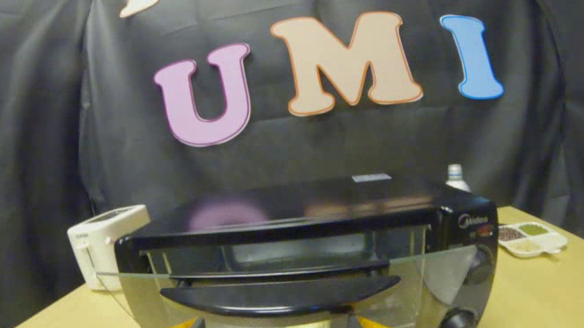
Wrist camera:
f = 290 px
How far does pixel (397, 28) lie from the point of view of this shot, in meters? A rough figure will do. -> I'd say 0.68 m.
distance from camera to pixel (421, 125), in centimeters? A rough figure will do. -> Pixel (421, 125) sits about 70 cm away.
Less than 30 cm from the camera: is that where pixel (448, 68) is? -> no
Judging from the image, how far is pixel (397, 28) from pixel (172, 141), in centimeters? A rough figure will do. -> Somewhere around 73 cm.
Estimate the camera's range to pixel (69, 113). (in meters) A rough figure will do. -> 0.79 m, roughly.
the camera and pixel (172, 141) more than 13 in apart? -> yes
